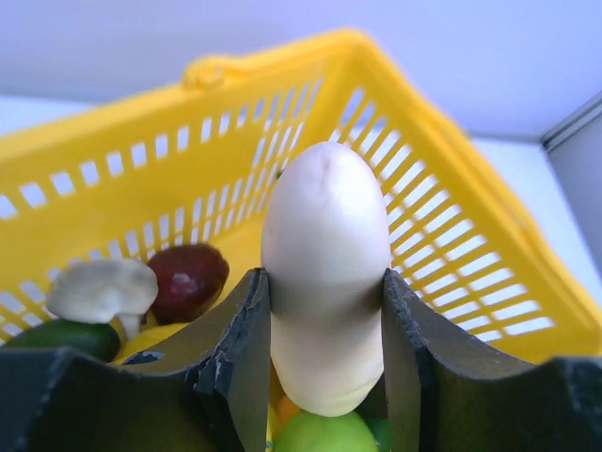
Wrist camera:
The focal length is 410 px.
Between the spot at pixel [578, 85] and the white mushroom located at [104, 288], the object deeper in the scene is the spot at pixel [578, 85].
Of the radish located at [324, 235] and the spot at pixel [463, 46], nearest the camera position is the radish located at [324, 235].
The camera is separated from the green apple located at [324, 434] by 11.0 inches.
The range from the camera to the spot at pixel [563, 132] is 30.2 inches.
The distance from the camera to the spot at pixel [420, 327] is 3.5 inches.
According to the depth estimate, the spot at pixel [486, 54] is 22.4 inches from the camera.
